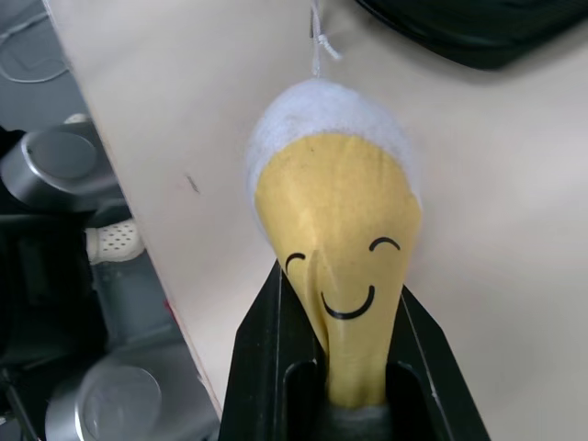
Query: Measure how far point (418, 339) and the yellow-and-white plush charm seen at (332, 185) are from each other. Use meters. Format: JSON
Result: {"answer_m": 0.031}
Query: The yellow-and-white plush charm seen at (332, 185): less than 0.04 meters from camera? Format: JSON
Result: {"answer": false}
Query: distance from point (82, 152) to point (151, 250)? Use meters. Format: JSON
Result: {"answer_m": 0.233}
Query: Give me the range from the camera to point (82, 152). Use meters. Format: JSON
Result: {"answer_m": 0.363}
